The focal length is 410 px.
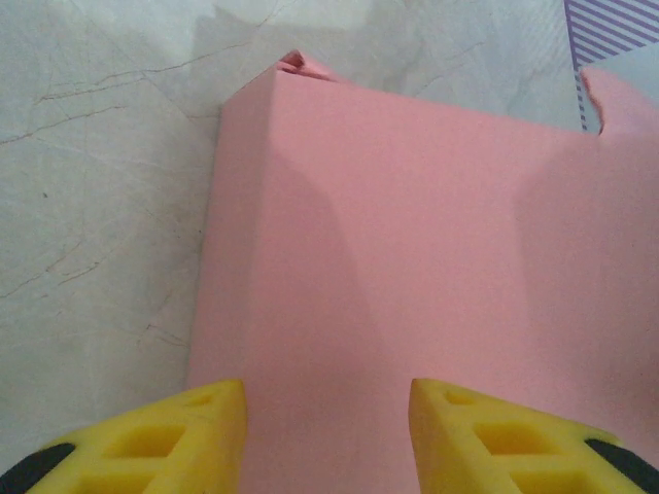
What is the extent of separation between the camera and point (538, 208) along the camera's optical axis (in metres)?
0.123

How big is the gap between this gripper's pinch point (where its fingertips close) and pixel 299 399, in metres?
0.008

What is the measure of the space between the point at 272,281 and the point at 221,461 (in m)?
0.042

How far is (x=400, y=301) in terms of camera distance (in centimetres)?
10.6

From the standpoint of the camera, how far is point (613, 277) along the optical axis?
0.126 meters

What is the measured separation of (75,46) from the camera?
10.9cm

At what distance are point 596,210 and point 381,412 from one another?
0.094 meters

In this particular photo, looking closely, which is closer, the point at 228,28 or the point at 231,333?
the point at 231,333

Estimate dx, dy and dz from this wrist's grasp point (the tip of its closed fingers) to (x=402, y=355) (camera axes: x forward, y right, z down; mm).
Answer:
(12, 20, -7)

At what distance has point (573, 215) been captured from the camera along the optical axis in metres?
0.126

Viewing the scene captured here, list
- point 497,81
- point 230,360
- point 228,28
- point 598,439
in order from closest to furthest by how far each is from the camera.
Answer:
point 598,439 < point 230,360 < point 228,28 < point 497,81

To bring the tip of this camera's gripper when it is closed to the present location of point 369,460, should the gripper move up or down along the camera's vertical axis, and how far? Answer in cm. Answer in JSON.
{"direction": "down", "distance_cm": 1.8}

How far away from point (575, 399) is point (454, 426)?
0.075 metres

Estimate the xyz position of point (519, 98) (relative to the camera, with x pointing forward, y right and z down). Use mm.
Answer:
(331, 162, -124)

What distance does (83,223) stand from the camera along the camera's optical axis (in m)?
0.109

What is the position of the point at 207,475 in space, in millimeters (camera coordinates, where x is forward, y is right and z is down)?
(66, -19, 37)

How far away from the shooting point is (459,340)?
110 mm

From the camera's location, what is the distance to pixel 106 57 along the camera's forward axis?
115mm

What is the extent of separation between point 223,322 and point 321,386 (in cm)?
3.1

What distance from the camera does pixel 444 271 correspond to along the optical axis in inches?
4.36

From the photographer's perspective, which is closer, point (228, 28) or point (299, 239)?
point (299, 239)

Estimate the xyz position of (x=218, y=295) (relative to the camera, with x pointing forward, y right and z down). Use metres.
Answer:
(0.114, -0.030, 0.013)

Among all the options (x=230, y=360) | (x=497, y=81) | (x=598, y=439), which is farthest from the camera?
(x=497, y=81)

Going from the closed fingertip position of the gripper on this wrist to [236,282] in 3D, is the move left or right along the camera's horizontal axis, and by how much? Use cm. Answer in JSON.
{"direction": "left", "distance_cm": 2.4}

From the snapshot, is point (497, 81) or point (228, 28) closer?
point (228, 28)

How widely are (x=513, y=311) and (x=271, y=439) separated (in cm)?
7.6
